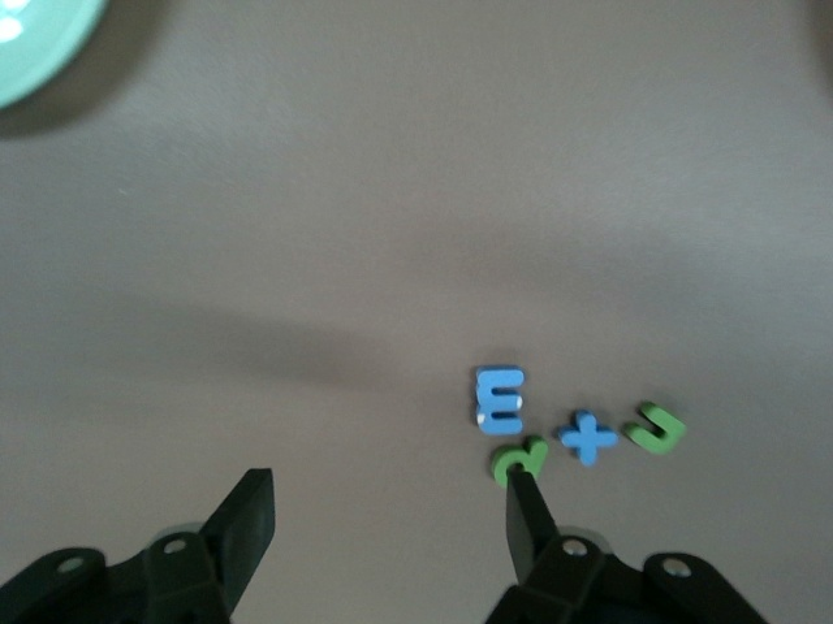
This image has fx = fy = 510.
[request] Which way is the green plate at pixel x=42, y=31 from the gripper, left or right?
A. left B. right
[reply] A
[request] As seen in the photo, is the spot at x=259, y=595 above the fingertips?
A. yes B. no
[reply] B
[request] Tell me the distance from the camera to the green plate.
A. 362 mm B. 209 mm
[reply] B
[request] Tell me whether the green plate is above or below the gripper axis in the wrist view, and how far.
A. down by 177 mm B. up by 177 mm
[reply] B
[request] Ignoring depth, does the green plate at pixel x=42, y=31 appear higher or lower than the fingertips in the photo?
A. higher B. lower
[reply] A
